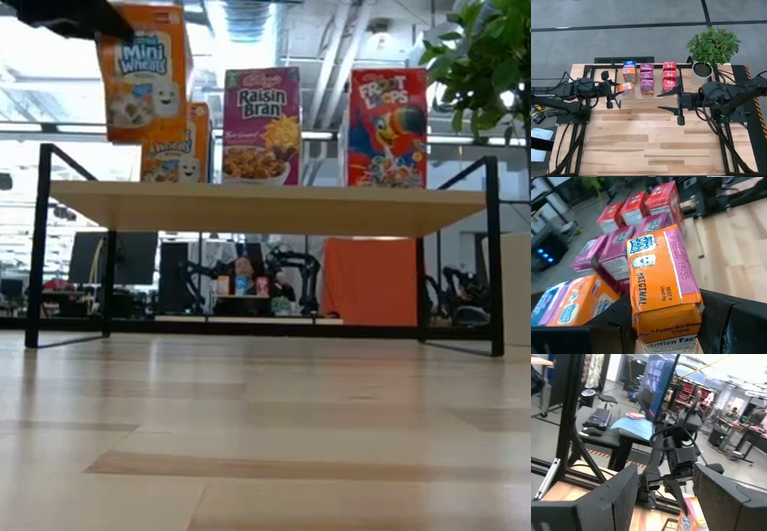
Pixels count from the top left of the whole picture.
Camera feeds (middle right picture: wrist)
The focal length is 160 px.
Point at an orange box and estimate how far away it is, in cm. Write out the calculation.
Location: (660, 285)
Edge pixels: (630, 292), (698, 287)
Apparent span = sqrt((698 - 630)**2 + (292 - 287)**2) = 68 px
Physical span ~ 3.5 cm
Depth = focal length * physical span / apparent span = 160 * 3.5 / 68 = 8.2 cm
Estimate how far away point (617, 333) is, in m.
0.056
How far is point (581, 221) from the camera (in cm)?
394.7
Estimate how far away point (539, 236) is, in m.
2.986
